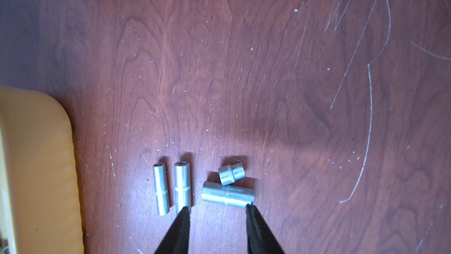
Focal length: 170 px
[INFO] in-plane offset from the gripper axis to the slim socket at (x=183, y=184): 4 cm to the left / 3 cm down.
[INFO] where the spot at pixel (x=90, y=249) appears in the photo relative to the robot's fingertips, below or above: Below.
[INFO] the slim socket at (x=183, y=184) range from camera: 16 cm.
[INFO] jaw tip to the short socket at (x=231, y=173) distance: 5 cm.
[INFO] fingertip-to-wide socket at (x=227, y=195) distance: 5 cm.
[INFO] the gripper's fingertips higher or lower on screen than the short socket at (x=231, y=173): Lower.
